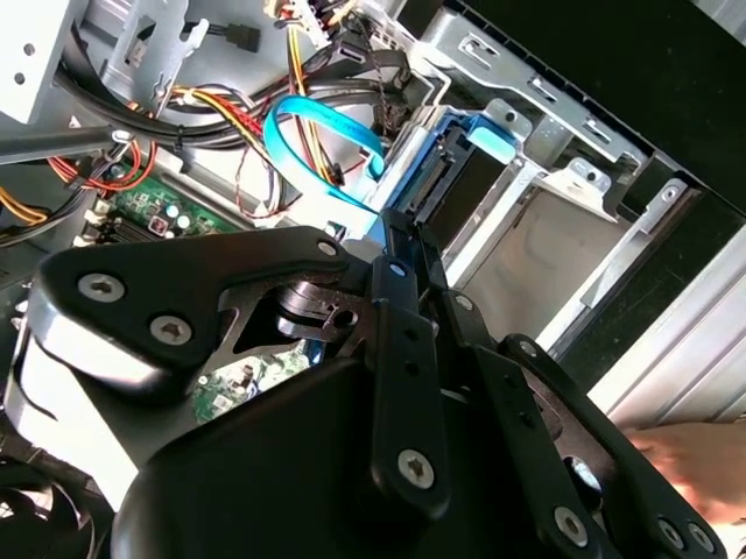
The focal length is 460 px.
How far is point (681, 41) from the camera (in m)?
0.13
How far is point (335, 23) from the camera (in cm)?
13.6
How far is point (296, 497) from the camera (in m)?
0.06
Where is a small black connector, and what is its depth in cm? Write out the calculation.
Location: (241, 35)
Edge pixels: (226, 32), (259, 42)
Span in the image = sqrt((259 - 226)^2 + (42 - 32)^2) = 34 px
Actual span ≈ 2.0 cm
Depth = focal length * actual span / span in the image = 460 * 2.0 / 34 = 27.1 cm
